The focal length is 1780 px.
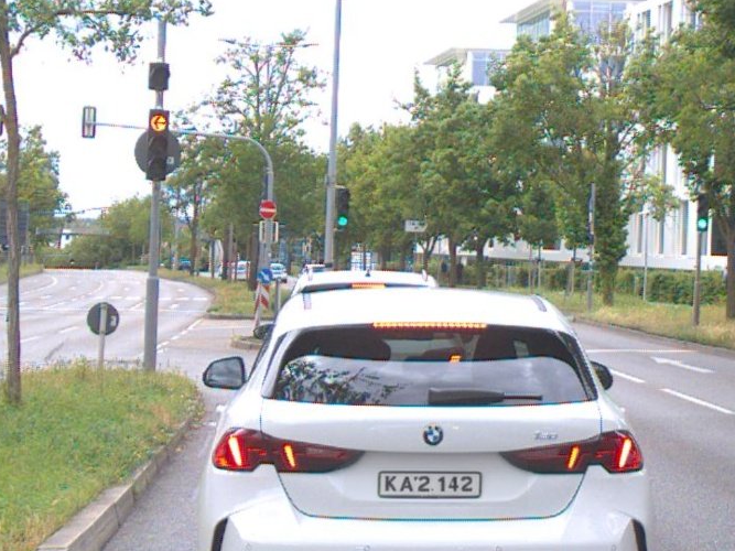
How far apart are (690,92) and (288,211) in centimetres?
2799

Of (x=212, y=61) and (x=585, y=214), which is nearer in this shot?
(x=585, y=214)

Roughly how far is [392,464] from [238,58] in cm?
7299

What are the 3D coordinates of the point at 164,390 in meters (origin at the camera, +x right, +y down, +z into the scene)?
(-2.22, 1.20, 19.54)

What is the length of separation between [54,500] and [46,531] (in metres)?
0.77

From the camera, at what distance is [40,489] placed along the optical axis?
35.5 ft

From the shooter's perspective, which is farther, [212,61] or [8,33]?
[212,61]

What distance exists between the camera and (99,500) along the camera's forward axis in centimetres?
1118

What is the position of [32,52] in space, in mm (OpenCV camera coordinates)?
(-3051, -1938, 16307)

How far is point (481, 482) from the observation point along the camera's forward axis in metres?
6.62

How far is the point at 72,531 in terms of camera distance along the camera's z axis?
9723 mm

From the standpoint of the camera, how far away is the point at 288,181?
64705 millimetres

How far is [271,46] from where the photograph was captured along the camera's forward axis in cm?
7779

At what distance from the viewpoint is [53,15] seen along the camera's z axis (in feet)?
50.9

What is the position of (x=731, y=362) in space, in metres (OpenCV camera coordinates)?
(6.67, 1.52, 32.49)

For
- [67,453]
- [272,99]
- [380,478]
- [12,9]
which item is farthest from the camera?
[272,99]

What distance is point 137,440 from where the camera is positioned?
45.3 feet

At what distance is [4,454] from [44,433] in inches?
55.7

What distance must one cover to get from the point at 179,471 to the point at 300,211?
52.2m

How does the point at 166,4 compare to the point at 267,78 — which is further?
the point at 267,78

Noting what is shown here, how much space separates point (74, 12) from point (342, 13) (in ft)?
81.6

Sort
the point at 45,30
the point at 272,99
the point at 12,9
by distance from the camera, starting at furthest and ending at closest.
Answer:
1. the point at 272,99
2. the point at 45,30
3. the point at 12,9

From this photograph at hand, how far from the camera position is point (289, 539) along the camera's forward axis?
6.49 m
